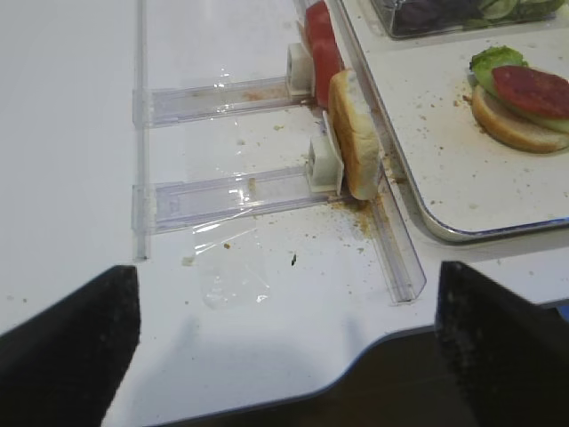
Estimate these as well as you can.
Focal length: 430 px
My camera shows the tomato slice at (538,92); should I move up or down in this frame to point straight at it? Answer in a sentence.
Nudge it up.
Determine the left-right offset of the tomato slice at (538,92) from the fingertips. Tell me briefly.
Looks like 19.6 centimetres to the right.
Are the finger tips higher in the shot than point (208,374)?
Yes.
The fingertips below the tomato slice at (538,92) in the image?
Yes.
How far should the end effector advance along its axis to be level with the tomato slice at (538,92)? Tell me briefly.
Still 23.9 centimetres.
